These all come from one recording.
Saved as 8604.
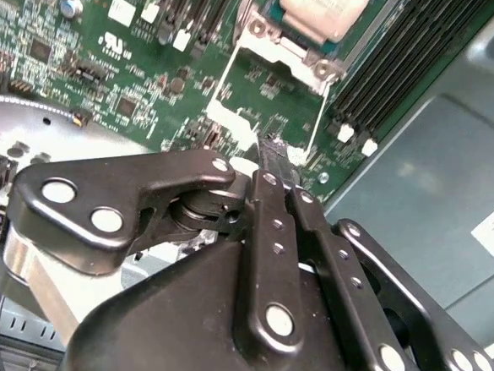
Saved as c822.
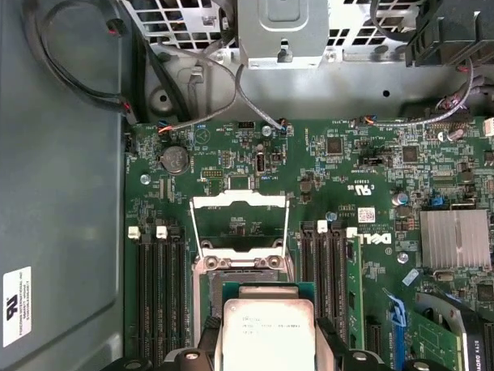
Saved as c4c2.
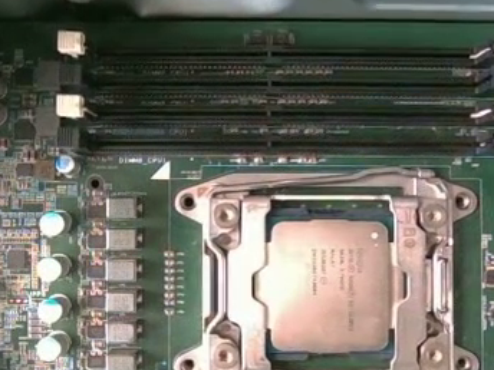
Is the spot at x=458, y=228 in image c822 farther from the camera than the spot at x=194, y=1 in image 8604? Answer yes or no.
Yes
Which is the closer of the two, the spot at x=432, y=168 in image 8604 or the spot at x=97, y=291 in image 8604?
spot at x=97, y=291 in image 8604
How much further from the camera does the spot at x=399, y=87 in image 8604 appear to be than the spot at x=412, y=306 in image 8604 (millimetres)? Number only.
116
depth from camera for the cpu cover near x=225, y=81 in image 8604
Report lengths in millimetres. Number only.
212
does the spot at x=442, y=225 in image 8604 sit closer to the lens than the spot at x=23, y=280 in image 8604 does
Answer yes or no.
No
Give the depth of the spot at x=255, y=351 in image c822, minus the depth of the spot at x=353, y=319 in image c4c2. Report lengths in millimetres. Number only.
-46
